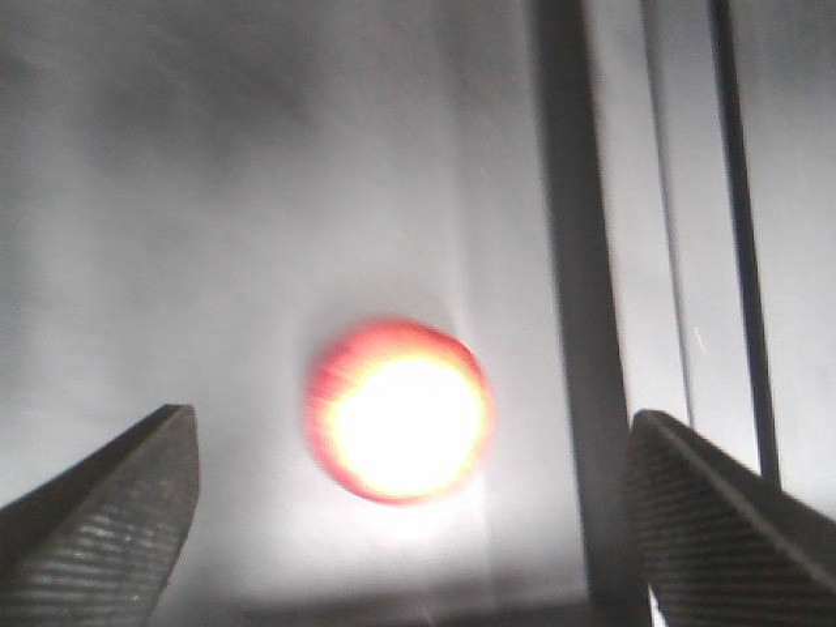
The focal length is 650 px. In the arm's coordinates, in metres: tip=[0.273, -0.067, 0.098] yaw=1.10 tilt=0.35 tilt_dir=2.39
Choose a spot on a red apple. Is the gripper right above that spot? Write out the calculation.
Red apple: at (399, 412)
Where the gripper would land: (374, 358)
Gap right in the picture ≈ 0.009 m
Gap up in the picture ≈ -0.020 m
Picture right, in the arm's axes = (cos(yaw), sin(yaw)) = (cos(1.10), sin(1.10)) = (0.454, 0.891)
Picture up, in the arm's axes = (-sin(yaw), cos(yaw)) = (-0.891, 0.454)
Move = gap right × picture right + gap up × picture up = 0.009 × (0.454, 0.891) + (-0.020) × (-0.891, 0.454) = (0.022, -0.001) m
Goal = tip + move = (0.273, -0.067) + (0.022, -0.001) = (0.295, -0.068) m
Distance to move = √(0.022² + (-0.001)²) = 0.022 m
Lined up (within 0.02 m)? 0.022 ≥ 0.02, so no
